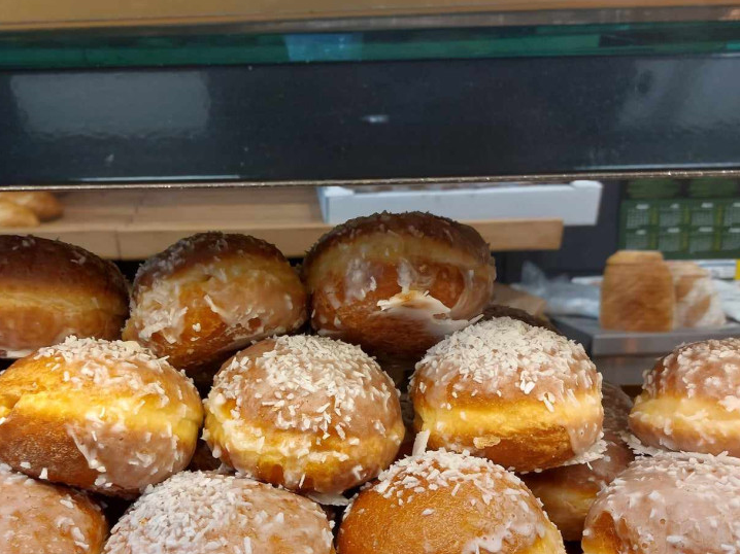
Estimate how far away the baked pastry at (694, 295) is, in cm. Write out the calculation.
Opposite edges: (693, 261), (693, 329)
Actual span: about 5.2 cm
Apparent span = 329 - 261 = 68 px
Focal length: about 840 px
Depth = focal length * actual span / apparent span = 840 * 5.2 / 68 = 64.2 cm
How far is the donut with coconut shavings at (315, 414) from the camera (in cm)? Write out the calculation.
Opposite edges: (203, 424), (405, 424)
Actual span: about 8.2 cm
Apparent span = 405 - 203 = 202 px
Depth = focal length * actual span / apparent span = 840 * 8.2 / 202 = 34.1 cm
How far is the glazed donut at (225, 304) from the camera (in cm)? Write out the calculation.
Opposite edges: (130, 303), (307, 303)
Actual span: about 7.9 cm
Apparent span = 307 - 130 = 177 px
Depth = focal length * actual span / apparent span = 840 * 7.9 / 177 = 37.5 cm
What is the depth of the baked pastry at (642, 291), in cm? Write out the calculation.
Opposite edges: (637, 250), (637, 333)
Actual span: about 6.5 cm
Apparent span = 333 - 250 = 83 px
Depth = focal length * actual span / apparent span = 840 * 6.5 / 83 = 65.8 cm
